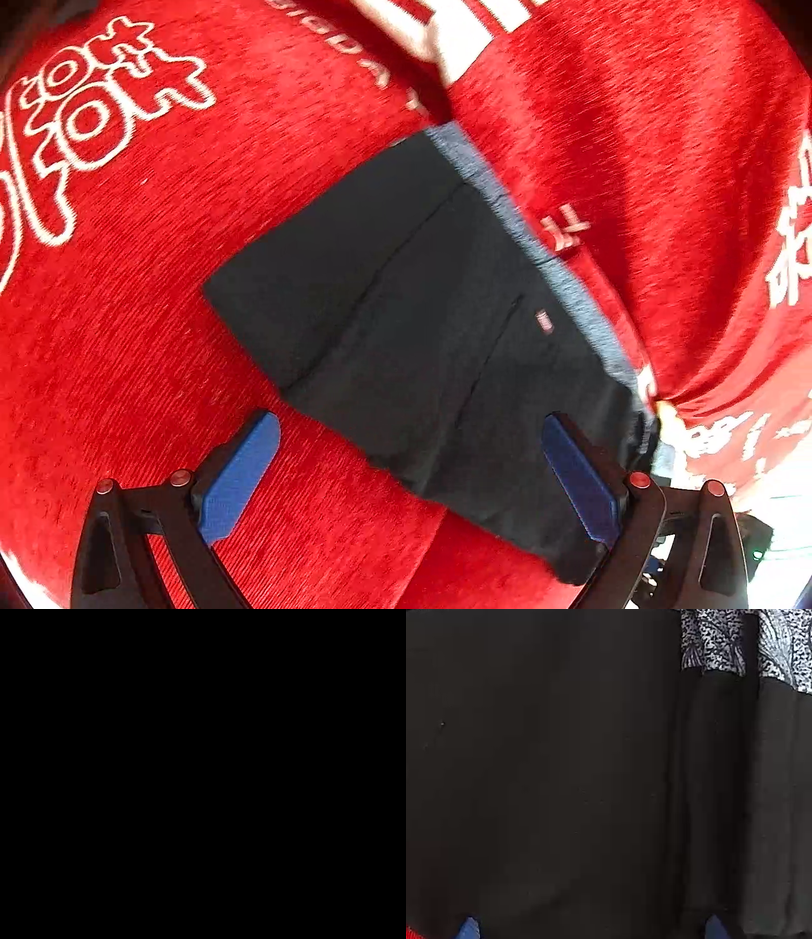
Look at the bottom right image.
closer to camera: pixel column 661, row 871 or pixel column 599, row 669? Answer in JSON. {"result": "pixel column 661, row 871"}
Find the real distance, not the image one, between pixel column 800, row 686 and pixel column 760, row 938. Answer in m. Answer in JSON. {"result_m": 0.097}
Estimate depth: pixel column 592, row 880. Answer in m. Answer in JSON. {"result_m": 0.140}
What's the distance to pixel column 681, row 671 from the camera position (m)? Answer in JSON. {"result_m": 0.162}
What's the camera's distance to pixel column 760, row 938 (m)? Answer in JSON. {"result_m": 0.116}
